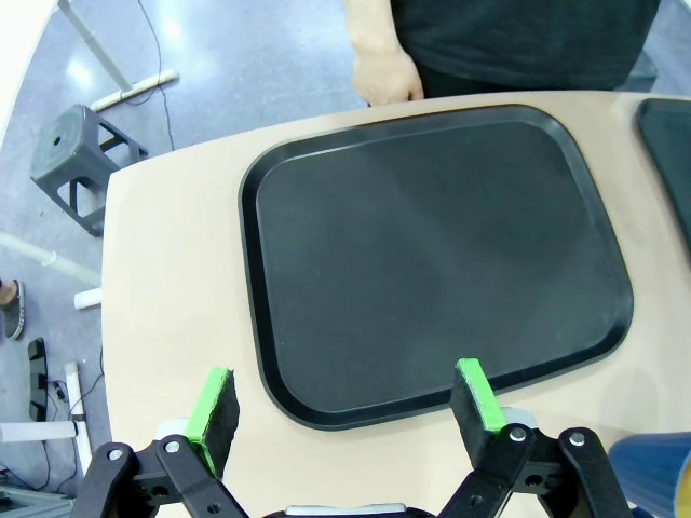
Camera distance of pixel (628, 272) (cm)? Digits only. 31.9
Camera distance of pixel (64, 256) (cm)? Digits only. 135.1
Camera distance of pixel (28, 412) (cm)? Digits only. 118.1
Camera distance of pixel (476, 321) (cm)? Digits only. 31.7
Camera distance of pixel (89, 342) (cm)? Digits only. 124.1
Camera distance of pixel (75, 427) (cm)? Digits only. 113.2
